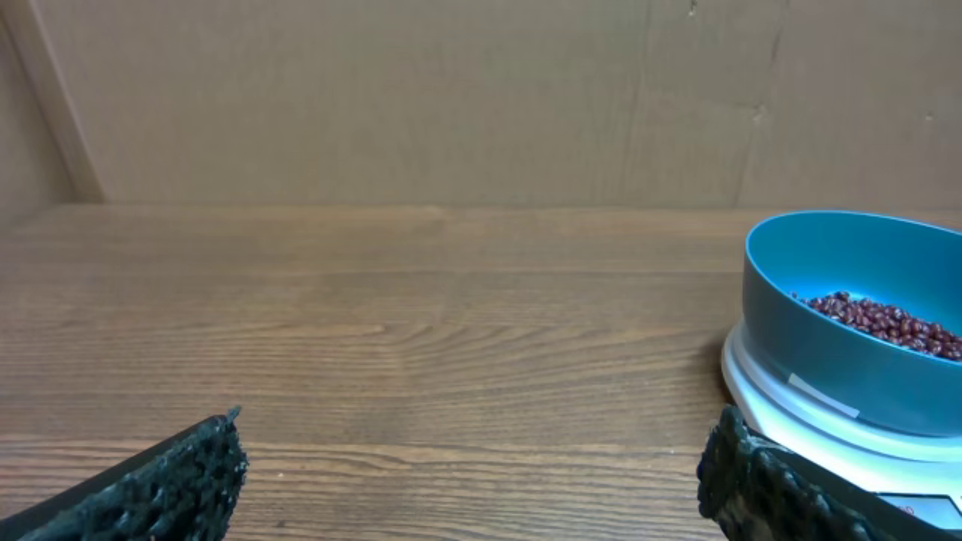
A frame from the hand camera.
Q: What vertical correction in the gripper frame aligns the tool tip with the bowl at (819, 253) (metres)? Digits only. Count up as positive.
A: -0.070
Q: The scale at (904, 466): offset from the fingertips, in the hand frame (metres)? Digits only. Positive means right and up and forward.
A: 0.223, -0.132, 0.113
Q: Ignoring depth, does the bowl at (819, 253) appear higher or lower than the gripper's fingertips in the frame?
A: higher
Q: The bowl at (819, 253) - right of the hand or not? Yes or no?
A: yes
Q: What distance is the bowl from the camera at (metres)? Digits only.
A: 0.350
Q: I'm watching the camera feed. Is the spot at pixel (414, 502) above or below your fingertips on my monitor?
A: below
